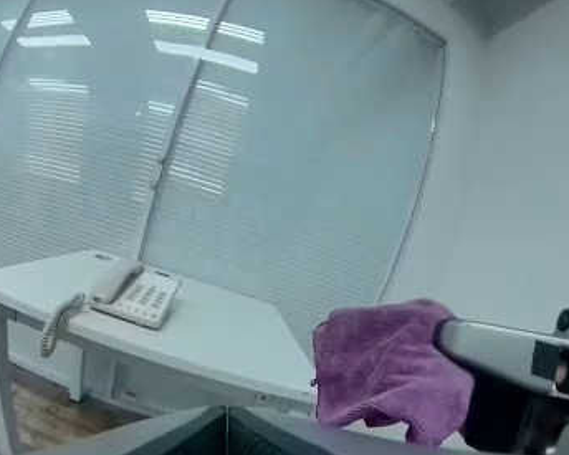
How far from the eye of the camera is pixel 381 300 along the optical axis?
3.693ft

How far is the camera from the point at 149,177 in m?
0.914

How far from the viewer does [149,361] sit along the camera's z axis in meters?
0.353

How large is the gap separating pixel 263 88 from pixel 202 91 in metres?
0.249

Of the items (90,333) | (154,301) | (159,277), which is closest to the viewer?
(90,333)

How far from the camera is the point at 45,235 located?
2.634ft

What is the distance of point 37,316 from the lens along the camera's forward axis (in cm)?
30.0

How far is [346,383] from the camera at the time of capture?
172 mm

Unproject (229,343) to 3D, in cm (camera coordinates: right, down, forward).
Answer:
(-11.7, 25.5, 50.3)

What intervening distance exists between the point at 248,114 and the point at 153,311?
0.860 m

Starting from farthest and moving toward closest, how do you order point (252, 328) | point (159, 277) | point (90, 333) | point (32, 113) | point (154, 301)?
point (32, 113)
point (252, 328)
point (159, 277)
point (154, 301)
point (90, 333)

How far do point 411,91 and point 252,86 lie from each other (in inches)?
29.84

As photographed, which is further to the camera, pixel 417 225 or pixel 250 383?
pixel 417 225

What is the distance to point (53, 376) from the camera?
75.7 centimetres

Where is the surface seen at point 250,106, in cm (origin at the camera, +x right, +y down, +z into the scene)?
(-12.3, -49.9, 101.4)

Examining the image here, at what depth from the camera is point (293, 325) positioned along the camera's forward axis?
104.4 cm

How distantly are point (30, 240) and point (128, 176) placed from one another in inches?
22.56

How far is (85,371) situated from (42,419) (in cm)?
30.6

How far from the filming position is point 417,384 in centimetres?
13.2

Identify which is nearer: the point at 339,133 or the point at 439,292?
the point at 439,292

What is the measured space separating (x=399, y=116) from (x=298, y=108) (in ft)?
1.576

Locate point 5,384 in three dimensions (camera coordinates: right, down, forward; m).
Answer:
(-0.675, 0.357, 0.294)
